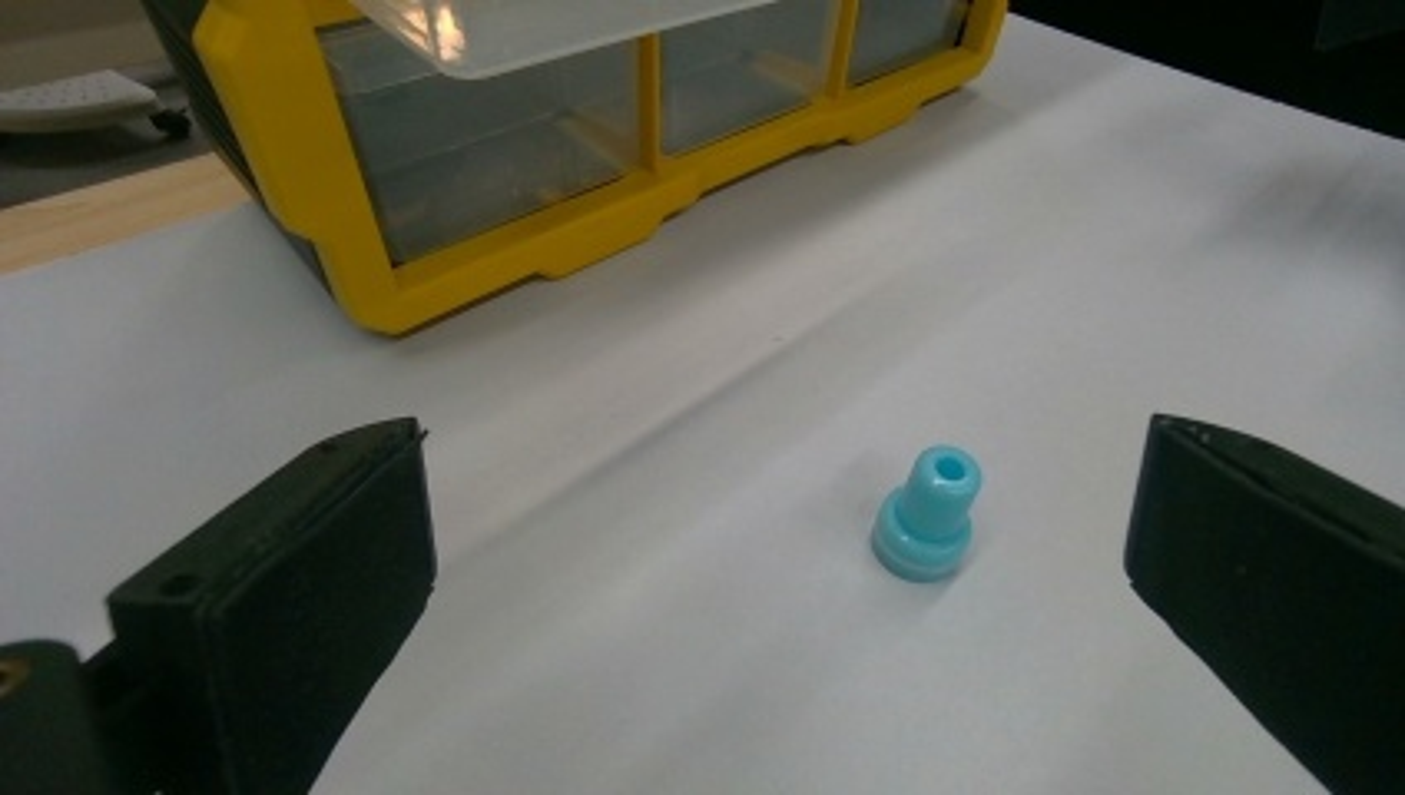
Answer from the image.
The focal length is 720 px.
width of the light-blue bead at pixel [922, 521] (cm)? ~2.3 cm
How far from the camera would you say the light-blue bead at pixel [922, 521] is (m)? ~0.192 m
